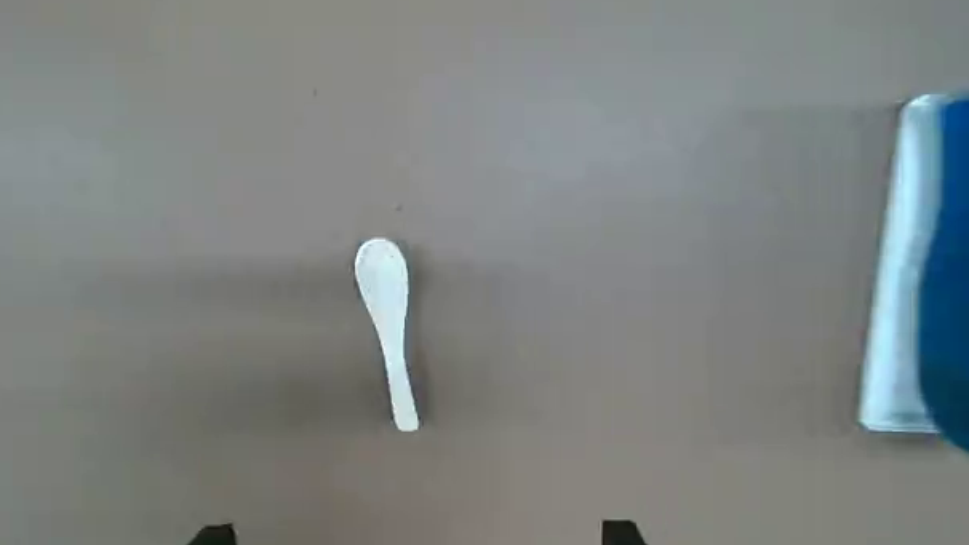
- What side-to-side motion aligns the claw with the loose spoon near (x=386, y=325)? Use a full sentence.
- The lateral move that lines the hand up with the loose spoon near (x=386, y=325) is 4.5 centimetres left.
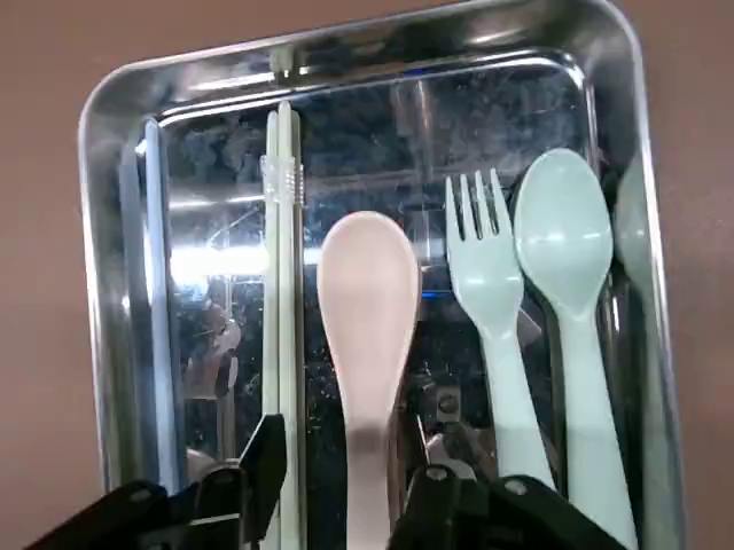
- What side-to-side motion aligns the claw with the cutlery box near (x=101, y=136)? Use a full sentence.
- The lateral move that lines the hand up with the cutlery box near (x=101, y=136) is 9.8 centimetres left.
